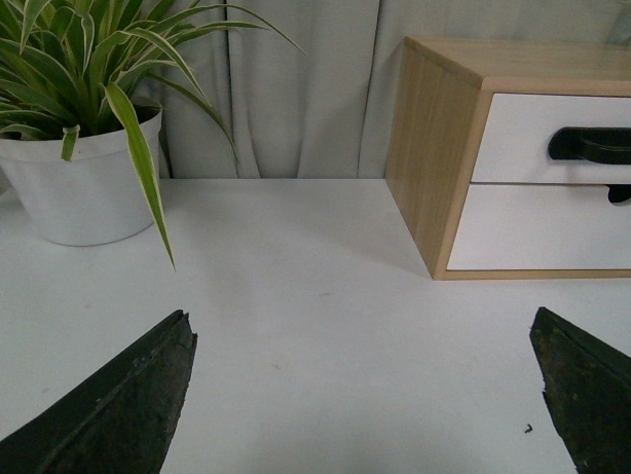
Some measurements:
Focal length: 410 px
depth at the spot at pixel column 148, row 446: 78 mm.
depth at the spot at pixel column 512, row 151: 356 mm.
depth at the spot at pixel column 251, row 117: 589 mm.
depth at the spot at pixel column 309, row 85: 568 mm.
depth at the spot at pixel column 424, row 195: 465 mm.
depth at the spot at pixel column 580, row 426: 82 mm.
